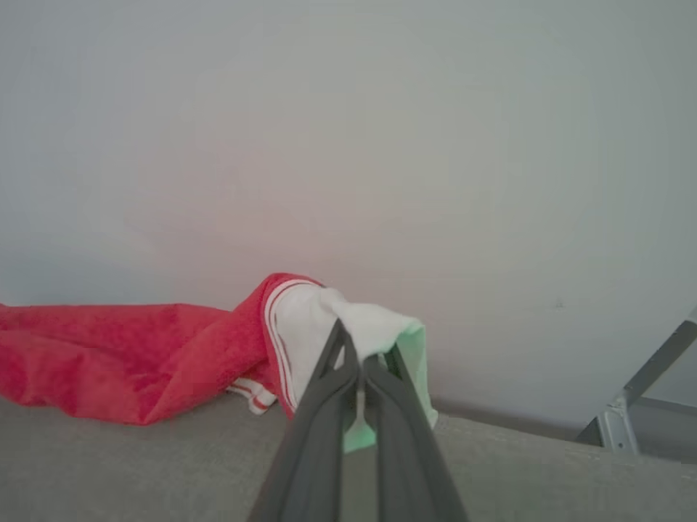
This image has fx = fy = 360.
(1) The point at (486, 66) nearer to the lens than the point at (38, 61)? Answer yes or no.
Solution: yes
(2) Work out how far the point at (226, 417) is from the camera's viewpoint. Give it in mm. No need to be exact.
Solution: around 200 millimetres
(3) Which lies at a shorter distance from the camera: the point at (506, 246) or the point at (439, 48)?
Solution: the point at (439, 48)
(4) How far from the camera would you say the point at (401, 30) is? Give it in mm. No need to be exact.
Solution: around 223 millimetres
